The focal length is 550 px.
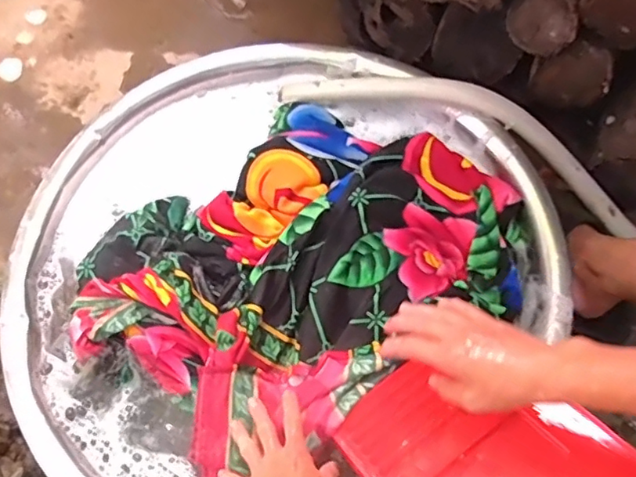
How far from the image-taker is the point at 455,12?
77.1 centimetres

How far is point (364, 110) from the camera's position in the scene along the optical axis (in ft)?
2.471

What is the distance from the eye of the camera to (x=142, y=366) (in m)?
0.615

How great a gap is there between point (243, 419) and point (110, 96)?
0.660m

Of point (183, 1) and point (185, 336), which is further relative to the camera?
point (183, 1)

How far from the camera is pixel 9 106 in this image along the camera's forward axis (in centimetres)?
97.4

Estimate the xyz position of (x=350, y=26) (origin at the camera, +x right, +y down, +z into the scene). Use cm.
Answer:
(5.1, -34.5, 96.7)

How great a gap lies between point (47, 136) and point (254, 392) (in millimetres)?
633

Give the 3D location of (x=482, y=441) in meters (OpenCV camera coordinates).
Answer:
(0.154, 0.192, 0.504)

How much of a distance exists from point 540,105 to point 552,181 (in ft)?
0.365

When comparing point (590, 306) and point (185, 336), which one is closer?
point (185, 336)

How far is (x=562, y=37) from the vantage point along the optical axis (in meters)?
0.719

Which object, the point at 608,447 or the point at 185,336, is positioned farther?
the point at 185,336

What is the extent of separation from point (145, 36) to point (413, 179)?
2.065ft

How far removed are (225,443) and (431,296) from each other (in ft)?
0.933

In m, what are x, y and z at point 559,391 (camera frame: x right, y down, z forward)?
(0.190, 0.122, 0.432)

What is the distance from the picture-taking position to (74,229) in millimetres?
701

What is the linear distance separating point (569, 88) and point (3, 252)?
34.19 inches

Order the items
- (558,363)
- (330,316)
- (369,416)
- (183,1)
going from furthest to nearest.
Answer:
(183,1)
(330,316)
(369,416)
(558,363)

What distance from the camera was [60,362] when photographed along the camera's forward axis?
61.3 cm

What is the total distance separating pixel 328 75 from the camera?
778 millimetres

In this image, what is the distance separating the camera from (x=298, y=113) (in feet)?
2.374

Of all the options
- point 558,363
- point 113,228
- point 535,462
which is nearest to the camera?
point 558,363
